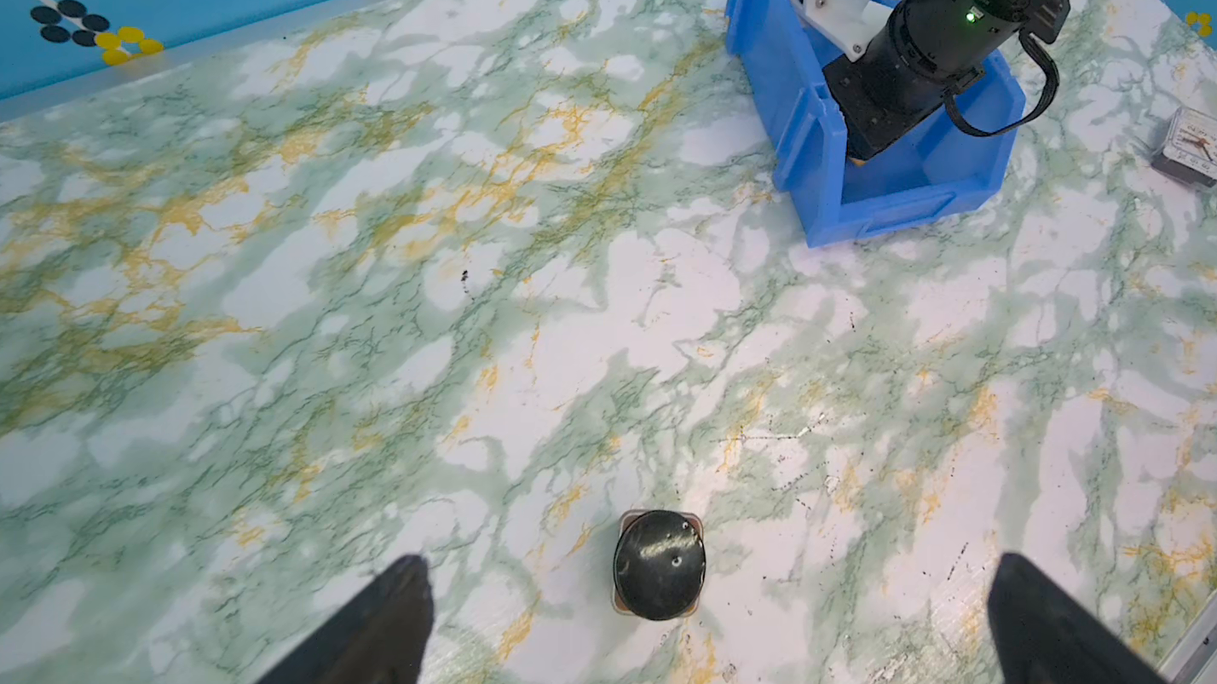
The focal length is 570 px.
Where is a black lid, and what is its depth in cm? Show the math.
Pixel: (658, 565)
Edges: (612, 565), (706, 565)
Span in pixels = 706 − 612 = 94 px
Real span ≈ 4.4 cm
Distance = focal length × real span / span in pixels = 570 × 4.4 / 94 = 26.7 cm
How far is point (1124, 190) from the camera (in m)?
0.538
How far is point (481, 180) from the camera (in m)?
0.444
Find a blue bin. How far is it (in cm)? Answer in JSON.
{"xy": [872, 206], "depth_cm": 41.8}
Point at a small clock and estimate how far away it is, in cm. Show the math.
Pixel: (1196, 146)
Edges: (1183, 181), (1211, 117)
Span in pixels = √((1211 − 1183)² + (181 − 117)²) = 70 px
Real span ≈ 6.3 cm
Distance = focal length × real span / span in pixels = 570 × 6.3 / 70 = 51.3 cm
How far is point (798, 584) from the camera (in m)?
0.368
